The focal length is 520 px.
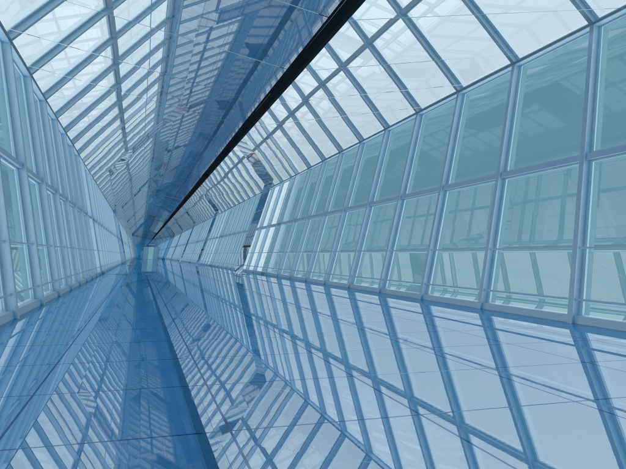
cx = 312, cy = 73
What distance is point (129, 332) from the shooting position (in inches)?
218

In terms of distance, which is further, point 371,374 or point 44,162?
point 44,162

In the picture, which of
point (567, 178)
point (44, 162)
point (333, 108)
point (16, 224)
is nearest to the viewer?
point (333, 108)

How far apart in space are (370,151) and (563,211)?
19.3 meters

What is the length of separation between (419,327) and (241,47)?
441 cm

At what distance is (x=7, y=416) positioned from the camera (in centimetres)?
264

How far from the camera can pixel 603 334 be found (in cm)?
575

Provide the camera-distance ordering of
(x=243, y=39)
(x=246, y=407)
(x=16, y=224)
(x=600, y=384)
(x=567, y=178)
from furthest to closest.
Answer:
1. (x=567, y=178)
2. (x=16, y=224)
3. (x=243, y=39)
4. (x=600, y=384)
5. (x=246, y=407)

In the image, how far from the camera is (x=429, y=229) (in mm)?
36297

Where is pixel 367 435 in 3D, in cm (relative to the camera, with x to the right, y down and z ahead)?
(25, 169, 242)

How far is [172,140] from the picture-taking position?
47.6ft

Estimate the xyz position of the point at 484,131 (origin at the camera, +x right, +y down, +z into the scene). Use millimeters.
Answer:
(14717, 5002, 44421)

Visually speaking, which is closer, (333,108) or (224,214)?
(333,108)

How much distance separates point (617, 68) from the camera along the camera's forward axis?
2030 inches

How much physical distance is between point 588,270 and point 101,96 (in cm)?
4516

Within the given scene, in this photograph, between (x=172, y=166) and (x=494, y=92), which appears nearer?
(x=172, y=166)

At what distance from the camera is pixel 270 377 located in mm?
3558

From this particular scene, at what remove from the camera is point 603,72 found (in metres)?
51.3

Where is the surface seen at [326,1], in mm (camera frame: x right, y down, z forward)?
(153, -835, 6010)

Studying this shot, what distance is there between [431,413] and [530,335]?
3.46 metres

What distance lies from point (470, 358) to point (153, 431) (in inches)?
112

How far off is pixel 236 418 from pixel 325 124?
10.6 m

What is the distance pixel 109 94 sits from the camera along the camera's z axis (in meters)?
11.5
